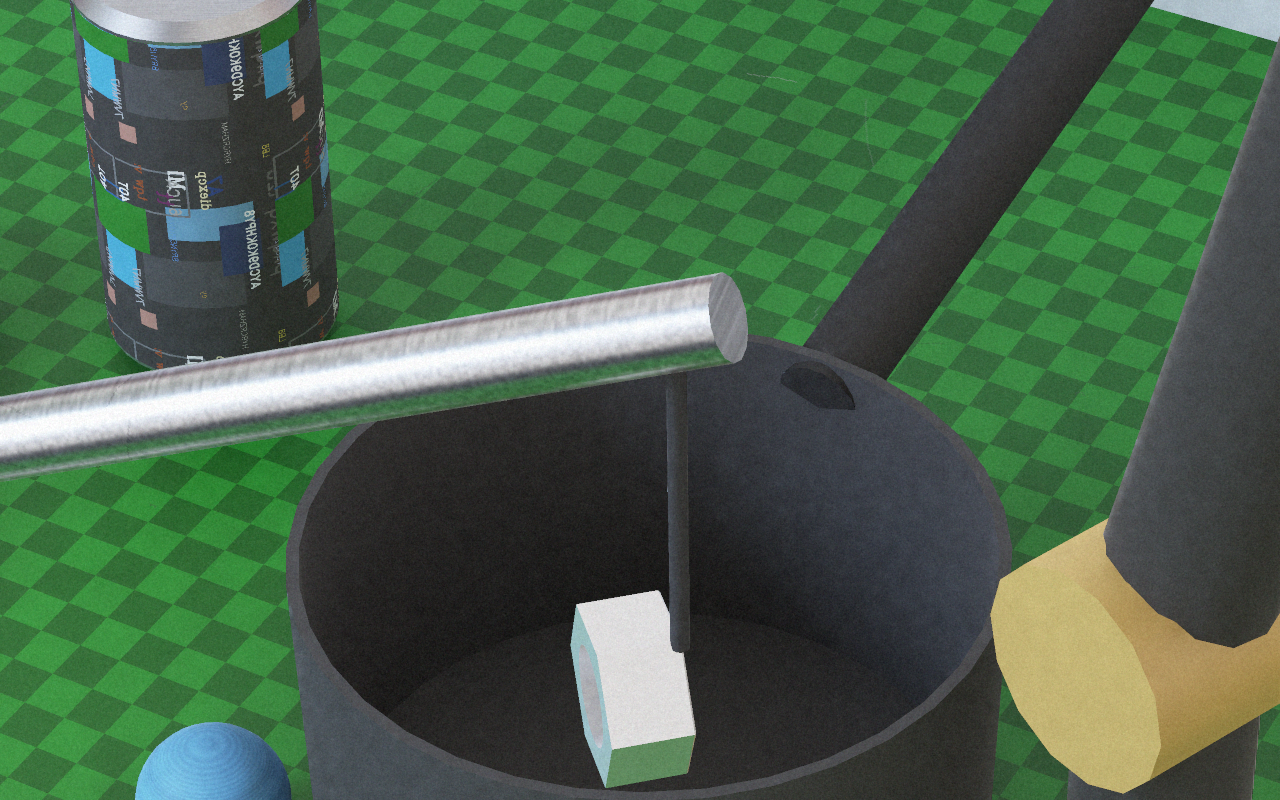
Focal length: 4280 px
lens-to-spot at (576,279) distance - 1241 millimetres
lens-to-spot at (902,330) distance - 1070 millimetres
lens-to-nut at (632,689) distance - 667 millimetres
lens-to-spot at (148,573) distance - 1143 millimetres
